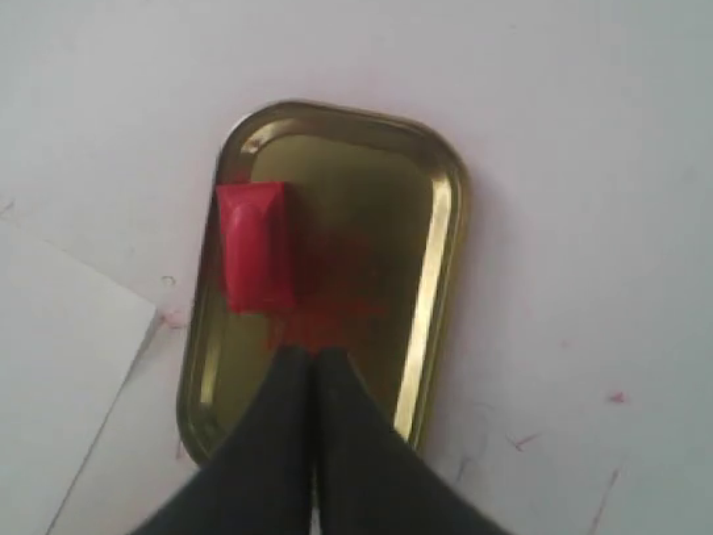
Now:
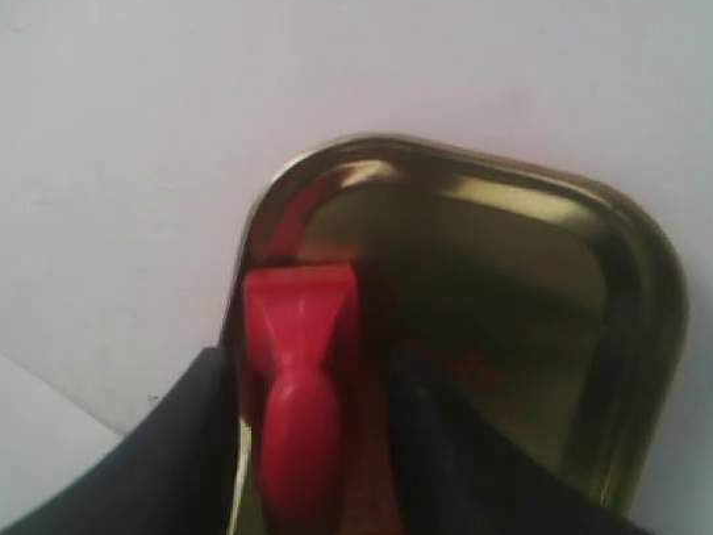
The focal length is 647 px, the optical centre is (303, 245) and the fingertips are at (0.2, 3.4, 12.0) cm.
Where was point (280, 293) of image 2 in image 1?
[237, 191]
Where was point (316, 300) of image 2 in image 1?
[257, 192]
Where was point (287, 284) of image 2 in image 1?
[238, 183]
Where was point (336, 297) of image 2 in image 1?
[269, 192]
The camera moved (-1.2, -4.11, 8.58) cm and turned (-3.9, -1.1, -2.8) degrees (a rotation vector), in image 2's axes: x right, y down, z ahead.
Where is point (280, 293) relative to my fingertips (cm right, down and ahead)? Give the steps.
In image 1: (237, 191)
Lens distortion: small
Without the rotation = (237, 191) rotated by (3.9, 1.1, 2.8) degrees = (253, 144)
Shift in y = 144 − 293 = -149 px
Pixels from centre = 144 − 245 = -101 px
Depth = (focal length × move down − pixels from centre × move ahead) ÷ shift = (647 × (-4.11) − (-101) × 8.58) ÷ (-149) = (-2659.17 − (-866.58)) ÷ (-149) = -1792.59 ÷ (-149) = 12.0 cm
Right of the camera = (x − centre x) × depth ÷ focal length = (280 − 303) × 12.0 ÷ 647 = -0.4 cm
Down from the camera = (y − centre y) × depth ÷ focal length = (293 − 245) × 12.0 ÷ 647 = 0.9 cm
From the fingertips = (right, down, depth) − fingertips = (-0.4, 0.9, 12.0) − (0.2, 3.4, 12.0) = (-0.6, -2.5, 0.0) cm
Between the fingers? no
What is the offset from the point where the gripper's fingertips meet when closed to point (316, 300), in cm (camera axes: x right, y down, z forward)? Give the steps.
In image 1: (257, 192)
Lens distortion: small
Without the rotation = (257, 192) rotated by (3.9, 1.1, 2.8) degrees = (273, 146)
Shift in y = 146 − 300 = -154 px
Pixels from centre = 146 − 245 = -99 px
Depth = (focal length × move down − pixels from centre × move ahead) ÷ shift = (647 × (-4.11) − (-99) × 8.58) ÷ (-154) = (-2659.17 − (-849.42)) ÷ (-154) = -1809.75 ÷ (-154) = 11.8 cm
Right of the camera = (x − centre x) × depth ÷ focal length = (316 − 303) × 11.8 ÷ 647 = 0.2 cm
Down from the camera = (y − centre y) × depth ÷ focal length = (300 − 245) × 11.8 ÷ 647 = 1.0 cm
From the fingertips = (right, down, depth) − fingertips = (0.2, 1.0, 11.8) − (0.2, 3.4, 12.0) = (0.0, -2.4, -0.2) cm
Between the fingers? no
